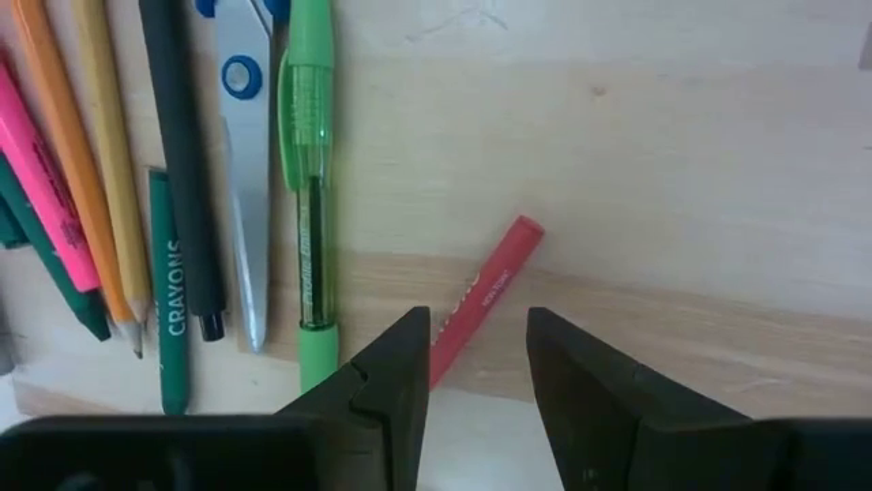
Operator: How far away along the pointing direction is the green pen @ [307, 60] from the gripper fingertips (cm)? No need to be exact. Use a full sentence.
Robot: The fingertips would come level with the green pen @ [307, 60] after a forward move of 2 centimetres.
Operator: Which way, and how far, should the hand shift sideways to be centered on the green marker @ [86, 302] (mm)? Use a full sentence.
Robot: Laterally, the green marker @ [86, 302] lies away from the gripper tips by 128 millimetres to the left.
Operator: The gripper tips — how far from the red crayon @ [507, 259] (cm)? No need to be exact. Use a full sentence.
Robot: The red crayon @ [507, 259] is located 2 centimetres from the end effector's fingertips.
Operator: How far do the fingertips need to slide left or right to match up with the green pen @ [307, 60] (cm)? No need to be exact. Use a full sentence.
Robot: To line the gripper up with the green pen @ [307, 60], it needs to move 4 centimetres to the left.
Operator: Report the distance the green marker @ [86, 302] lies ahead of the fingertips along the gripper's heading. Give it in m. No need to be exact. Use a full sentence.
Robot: The axial distance from the jaws to the green marker @ [86, 302] is 0.04 metres.
